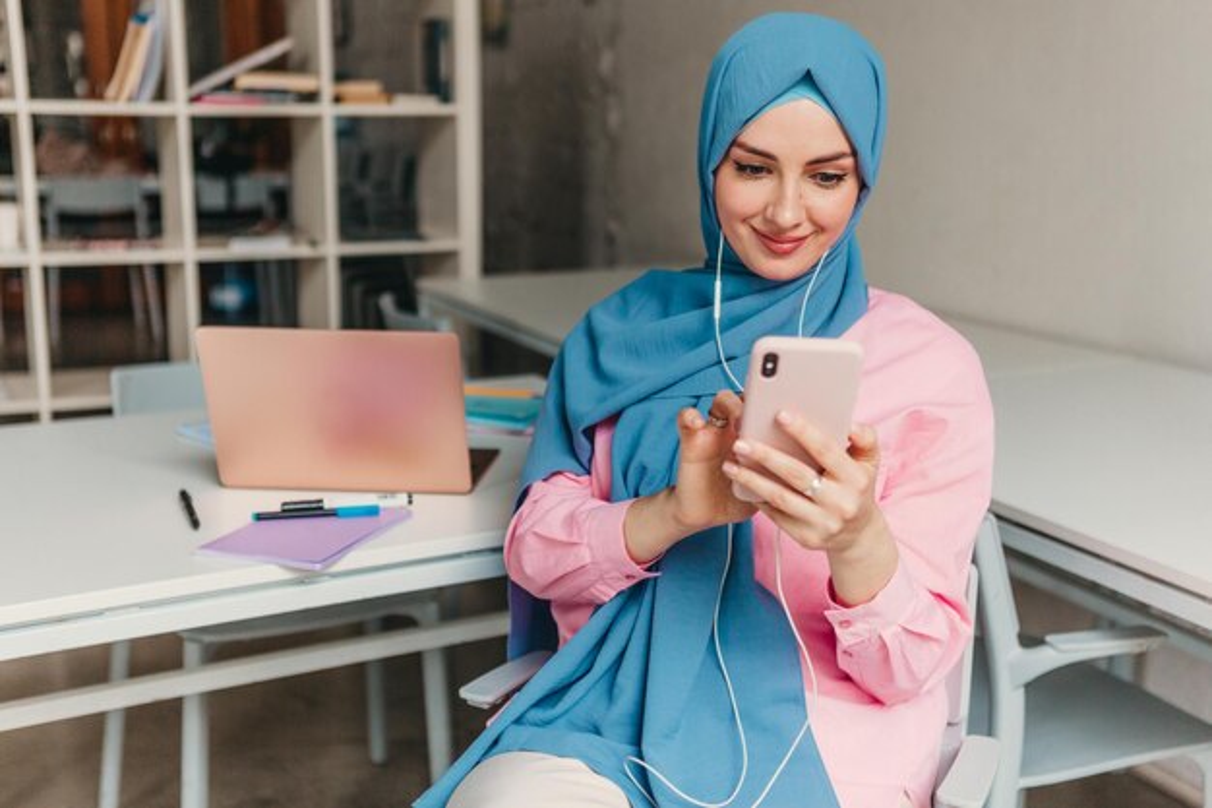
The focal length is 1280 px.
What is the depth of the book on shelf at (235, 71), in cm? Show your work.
Edge pixels: (188, 93), (294, 40)
True size across the view ~ 34.0 cm
Size in the image = sqrt((294 - 188)**2 + (93 - 40)**2) = 119 px
Distance from the camera = focal length * true size / size in the image = 1280 * 34.0 / 119 = 365.7 cm
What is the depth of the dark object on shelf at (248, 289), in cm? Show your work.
Edge pixels: (202, 293), (297, 293)
True size across the view ~ 31.1 cm
Size in the image = 297 - 202 = 95 px
Distance from the camera = focal length * true size / size in the image = 1280 * 31.1 / 95 = 419.0 cm
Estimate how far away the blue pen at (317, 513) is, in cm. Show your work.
Edge pixels: (253, 517), (380, 510)
True size across the view ~ 16.3 cm
Size in the image = sqrt((380 - 253)**2 + (517 - 510)**2) = 127 px
Distance from the camera = focal length * true size / size in the image = 1280 * 16.3 / 127 = 164.3 cm
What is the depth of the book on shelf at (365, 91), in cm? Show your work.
Edge pixels: (333, 95), (390, 95)
True size across the view ~ 16.8 cm
Size in the image = 390 - 333 = 57 px
Distance from the camera = focal length * true size / size in the image = 1280 * 16.8 / 57 = 377.3 cm
